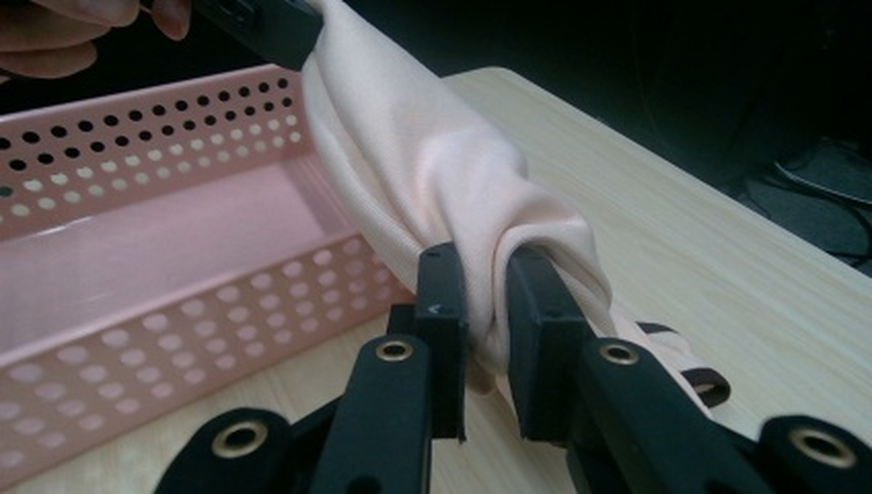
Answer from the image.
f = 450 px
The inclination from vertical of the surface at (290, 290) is 4 degrees.
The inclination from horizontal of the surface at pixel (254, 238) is 4 degrees.
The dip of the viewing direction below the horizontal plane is 44 degrees.
